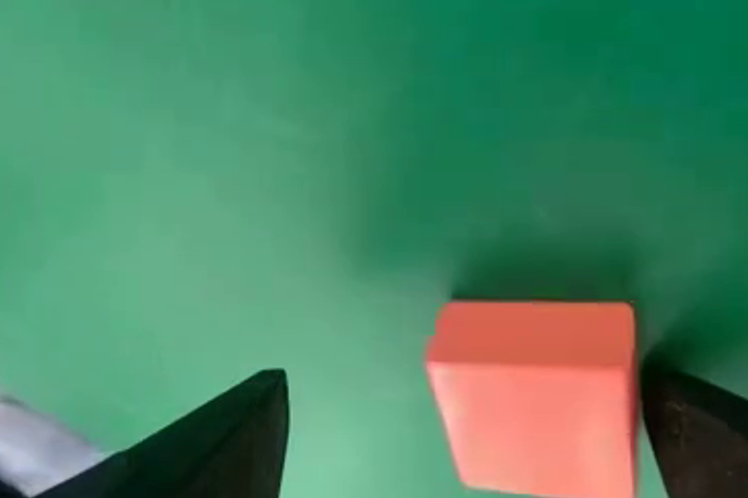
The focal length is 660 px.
the depth at the small red cube? (Unit: m)
0.099 m
Let's figure out how wide the small red cube is. (Unit: m)
0.031 m
